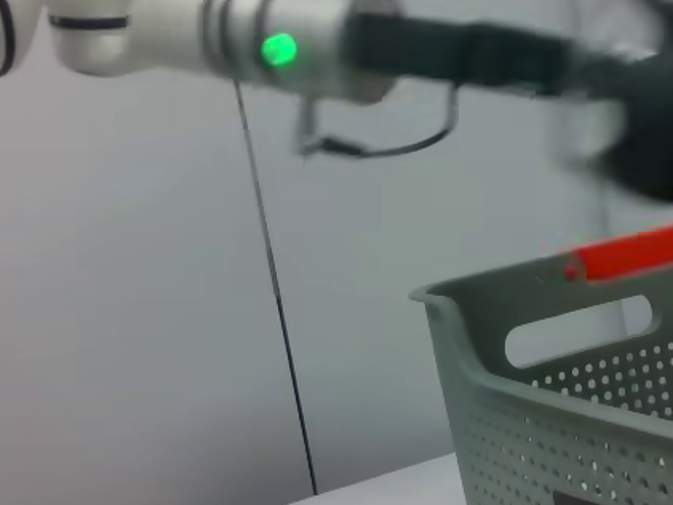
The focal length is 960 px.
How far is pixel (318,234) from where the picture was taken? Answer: around 89.7 centimeters
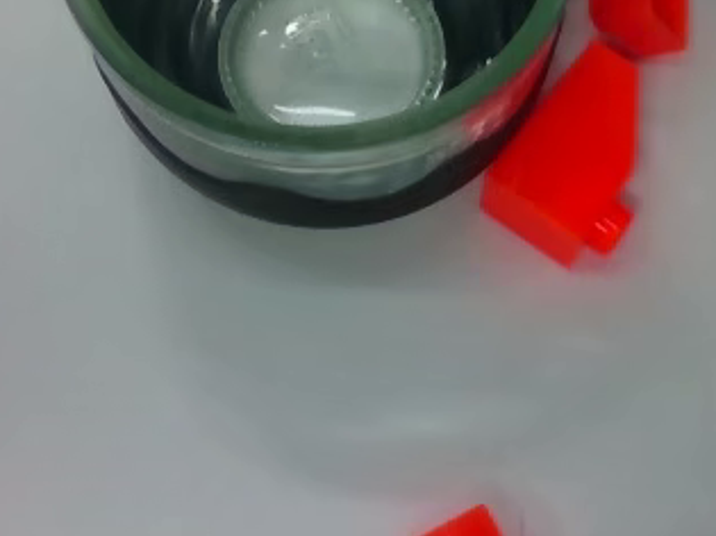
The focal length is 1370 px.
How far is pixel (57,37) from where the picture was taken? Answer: around 24.1 centimeters
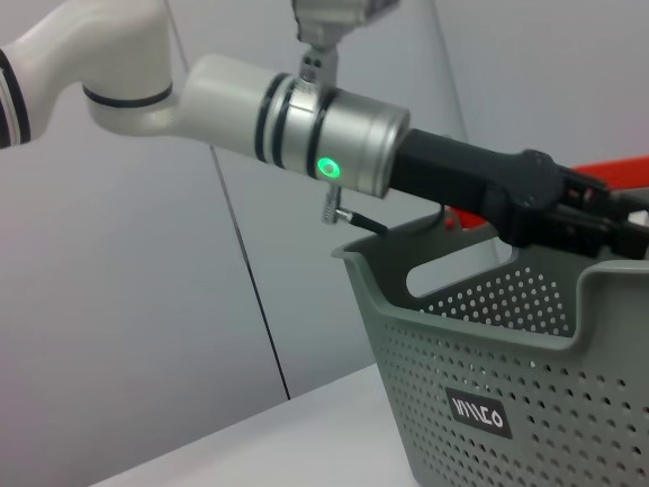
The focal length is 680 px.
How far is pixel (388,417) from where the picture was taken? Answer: around 65.1 centimeters
